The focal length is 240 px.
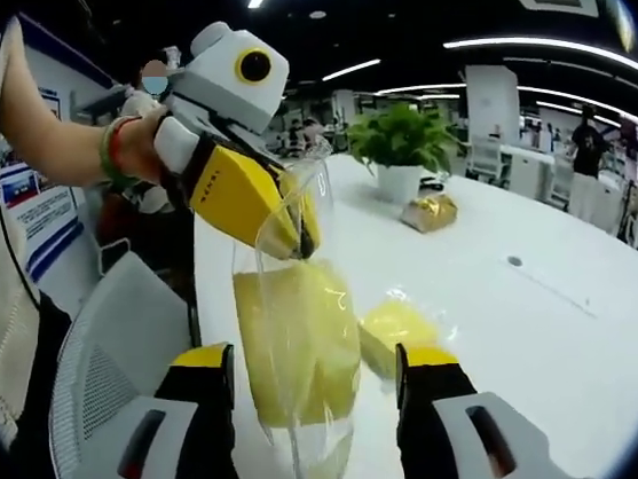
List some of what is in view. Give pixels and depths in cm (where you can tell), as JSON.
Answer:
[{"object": "potted plant", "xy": [398, 146], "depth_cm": 63.2}, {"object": "gold packet", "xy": [428, 213], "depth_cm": 55.2}, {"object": "yellow silicone block", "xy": [297, 342], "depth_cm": 7.9}, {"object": "white mesh chair", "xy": [107, 353]}]

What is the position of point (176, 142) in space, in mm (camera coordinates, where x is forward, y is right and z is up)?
(93, -66, 46)

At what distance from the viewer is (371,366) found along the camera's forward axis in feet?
0.891

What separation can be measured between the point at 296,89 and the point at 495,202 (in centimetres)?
561.0

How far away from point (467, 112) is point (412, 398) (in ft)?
18.414

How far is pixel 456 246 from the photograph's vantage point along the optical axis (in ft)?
1.610

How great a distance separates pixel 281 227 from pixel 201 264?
1.821ft

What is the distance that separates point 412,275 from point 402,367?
1.218 feet

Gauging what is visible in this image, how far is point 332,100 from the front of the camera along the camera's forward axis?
16.780ft

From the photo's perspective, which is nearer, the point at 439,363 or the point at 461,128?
the point at 439,363

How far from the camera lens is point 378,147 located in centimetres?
69.4

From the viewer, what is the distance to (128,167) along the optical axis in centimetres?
16.0

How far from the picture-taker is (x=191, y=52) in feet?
0.372

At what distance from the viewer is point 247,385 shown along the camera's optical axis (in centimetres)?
26.0

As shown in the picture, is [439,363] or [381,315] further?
[381,315]

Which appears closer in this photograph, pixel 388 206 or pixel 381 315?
pixel 381 315

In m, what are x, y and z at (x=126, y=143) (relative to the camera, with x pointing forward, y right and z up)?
(0.149, -0.168, 0.084)

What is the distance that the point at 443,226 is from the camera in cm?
58.1
